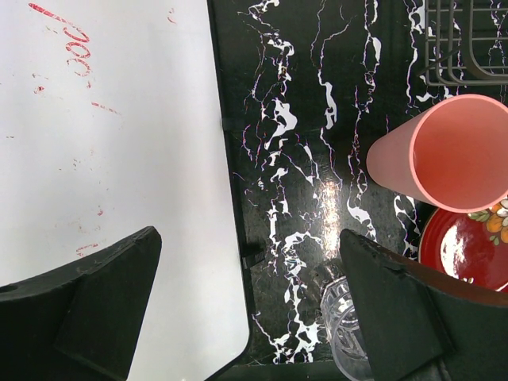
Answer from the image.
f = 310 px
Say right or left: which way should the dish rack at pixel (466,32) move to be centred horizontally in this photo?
left
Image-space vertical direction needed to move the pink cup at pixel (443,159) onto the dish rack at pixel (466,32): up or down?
up
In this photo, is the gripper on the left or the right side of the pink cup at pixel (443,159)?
left
